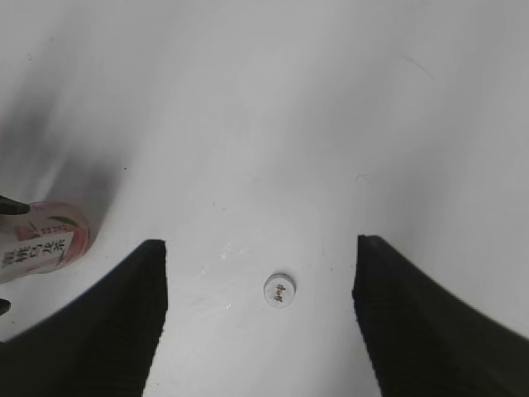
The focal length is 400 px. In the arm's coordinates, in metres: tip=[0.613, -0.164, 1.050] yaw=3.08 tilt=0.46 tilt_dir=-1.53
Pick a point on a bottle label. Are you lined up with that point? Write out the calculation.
Bottle label: pixel (41, 243)
Going straight down, the gripper lands at: (270, 217)
Error right in the picture: about -0.177 m
Error up in the picture: about -0.015 m
Picture right, in the arm's axes = (cos(yaw), sin(yaw)) = (cos(3.08), sin(3.08)) = (-0.998, 0.062)
Picture up, in the arm's axes = (-sin(yaw), cos(yaw)) = (-0.062, -0.998)
Move = error right * picture right + error up * picture up = -0.177 * (-0.998, 0.062) + (-0.015) * (-0.062, -0.998) = (0.178, 0.004) m
New position = tip + move = (0.613, -0.164) + (0.178, 0.004) = (0.791, -0.160) m
Distance to move = sqrt(0.178^2 + 0.004^2) = 0.178 m
Lined up (within 0.02 m)? 0.178 >= 0.02, so no
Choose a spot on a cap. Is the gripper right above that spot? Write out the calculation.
Cap: pixel (280, 289)
Going straight down, the gripper lands at: (270, 217)
Error right in the picture: about 0.009 m
Error up in the picture: about -0.069 m
Picture right, in the arm's axes = (cos(yaw), sin(yaw)) = (cos(3.08), sin(3.08)) = (-0.998, 0.062)
Picture up, in the arm's axes = (-sin(yaw), cos(yaw)) = (-0.062, -0.998)
Move = error right * picture right + error up * picture up = 0.009 * (-0.998, 0.062) + (-0.069) * (-0.062, -0.998) = (-0.005, 0.069) m
New position = tip + move = (0.613, -0.164) + (-0.005, 0.069) = (0.608, -0.095) m
Distance to move = sqrt((-0.005)^2 + 0.069^2) = 0.069 m
Lined up (within 0.02 m)? 0.069 >= 0.02, so no
